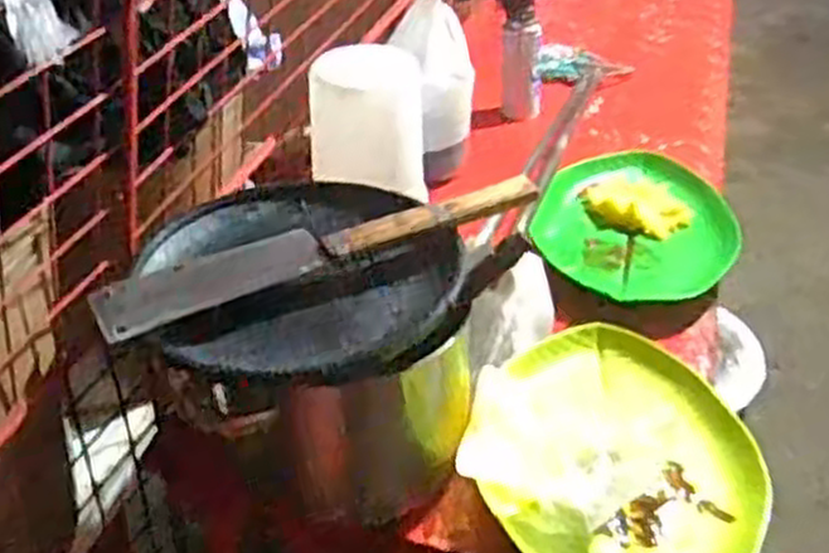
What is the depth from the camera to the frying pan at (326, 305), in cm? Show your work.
Edges: (136, 265), (513, 262)
Physical size across the view ≈ 34.1 cm
Apparent size = √((513 − 136)² + (265 − 262)²) = 377 px
Focal length ≈ 920 px
Distance = focal length × physical size ÷ apparent size = 920 × 34.1 ÷ 377 = 83.2 cm
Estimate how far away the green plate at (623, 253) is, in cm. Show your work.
Edges: (527, 230), (741, 230)
Physical size across the view ≈ 28.4 cm
Apparent size = 741 − 527 = 214 px
Distance = focal length × physical size ÷ apparent size = 920 × 28.4 ÷ 214 = 122.1 cm
